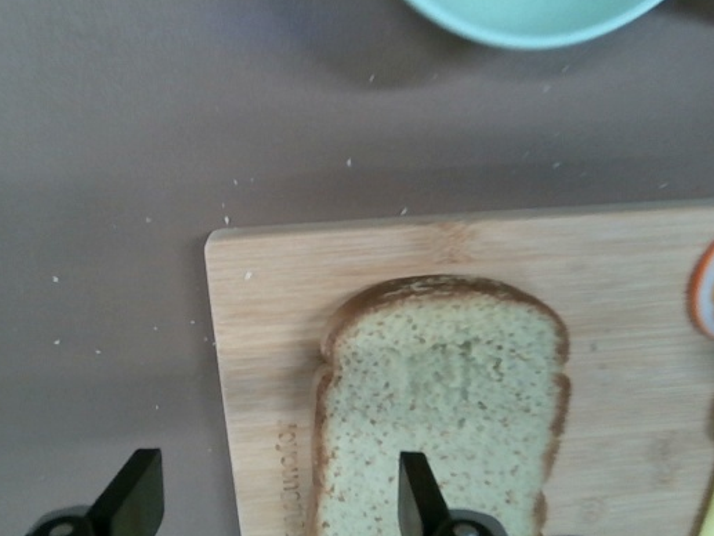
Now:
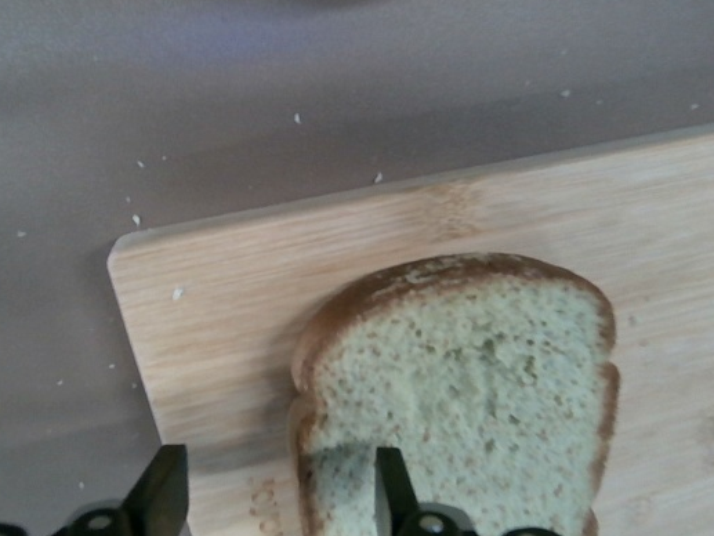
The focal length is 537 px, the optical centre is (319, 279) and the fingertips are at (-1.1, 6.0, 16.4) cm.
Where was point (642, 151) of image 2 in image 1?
[610, 216]
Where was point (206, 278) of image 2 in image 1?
[270, 267]
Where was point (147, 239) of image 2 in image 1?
[232, 234]
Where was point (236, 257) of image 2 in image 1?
[293, 255]
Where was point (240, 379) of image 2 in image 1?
[283, 344]
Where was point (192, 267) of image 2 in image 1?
[261, 258]
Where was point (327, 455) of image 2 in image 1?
[337, 407]
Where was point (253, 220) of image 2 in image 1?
[308, 231]
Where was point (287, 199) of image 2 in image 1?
[334, 219]
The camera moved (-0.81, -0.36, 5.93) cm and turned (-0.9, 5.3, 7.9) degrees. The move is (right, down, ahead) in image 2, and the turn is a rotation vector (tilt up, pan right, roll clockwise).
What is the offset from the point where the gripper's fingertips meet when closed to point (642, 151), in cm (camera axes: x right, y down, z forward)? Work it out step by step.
Same point in image 1: (610, 216)
Lens distortion: small
Corrected for the turn = (610, 216) rotated by (0.9, -5.3, -7.9) degrees = (538, 176)
Disparity in x = 538 - 642 = -104 px
Pixels from centre = 538 - 319 = 219 px
Depth = (focal length * move right - pixels from centre * move ahead) / disparity = (537 * (-0.81) - 219 * 5.93) / (-104) = (-434.97 - 1298.67) / (-104) = -1733.64 / (-104) = 16.7 cm
Right of the camera: about 10.2 cm
Down from the camera: about -4.1 cm
From the fingertips = (right, down, depth) - fingertips = (10.2, -4.1, 16.7) - (-1.1, 6.0, 16.4) = (11.3, -10.1, 0.3) cm
Would closing now pinch that exact spot? no
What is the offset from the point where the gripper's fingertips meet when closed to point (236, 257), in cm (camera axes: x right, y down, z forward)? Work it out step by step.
Same point in image 1: (293, 255)
Lens distortion: small
Corrected for the turn = (293, 255) rotated by (0.9, -5.3, -7.9) degrees = (239, 254)
Disparity in x = 239 - 236 = 3 px, too small to triangulate
Depth by eye: about 14.9 cm
Right of the camera = (x - centre x) * depth / focal length = (236 - 319) * 14.9 / 537 = -2.3 cm
Down from the camera = (y - centre y) * depth / focal length = (257 - 279) * 14.9 / 537 = -0.6 cm
From the fingertips = (right, down, depth) - fingertips = (-2.3, -0.6, 14.9) - (-1.1, 6.0, 16.4) = (-1.2, -6.6, -1.5) cm
Would closing now pinch that exact spot? no
